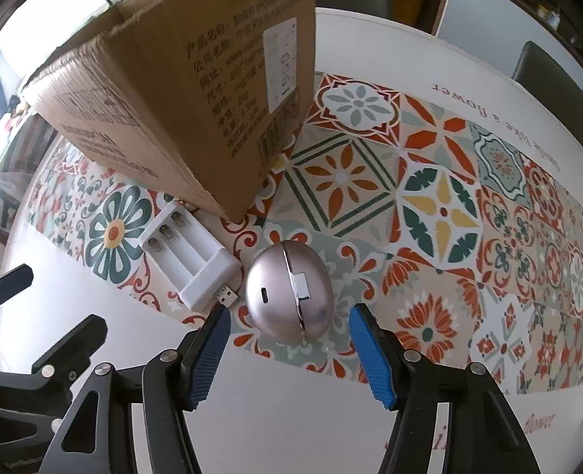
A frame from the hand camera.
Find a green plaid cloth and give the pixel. This image doesn't seem to have a green plaid cloth in it.
Depth comparison between point x=84, y=203 and point x=340, y=294: which is farther? Reply in plain English. As for point x=84, y=203 and point x=340, y=294, the farther away is point x=84, y=203.
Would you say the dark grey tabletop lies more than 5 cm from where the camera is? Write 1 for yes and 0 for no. I can't answer that: there isn't a dark grey tabletop in the photo.
I'd like the distance from the camera to point x=460, y=119. Reply in plain English. The camera sees point x=460, y=119 at a depth of 20.8 cm.
How far does the silver egg-shaped gadget lie from the point of view of this shot? Reply in plain English. Seen from the camera, the silver egg-shaped gadget lies at a depth of 12.8 cm.
